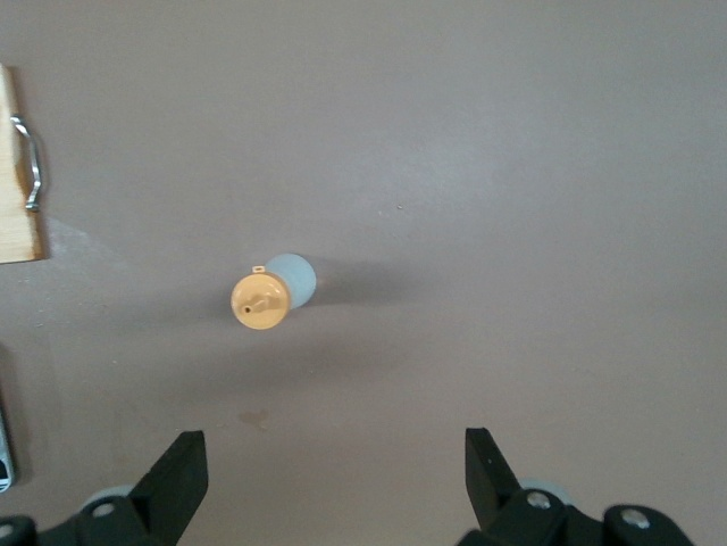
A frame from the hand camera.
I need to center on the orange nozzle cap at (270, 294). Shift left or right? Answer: left
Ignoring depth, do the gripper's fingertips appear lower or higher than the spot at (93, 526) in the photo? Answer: higher
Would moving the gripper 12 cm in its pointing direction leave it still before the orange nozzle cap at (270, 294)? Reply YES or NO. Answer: YES
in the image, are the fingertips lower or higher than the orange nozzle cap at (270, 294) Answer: lower
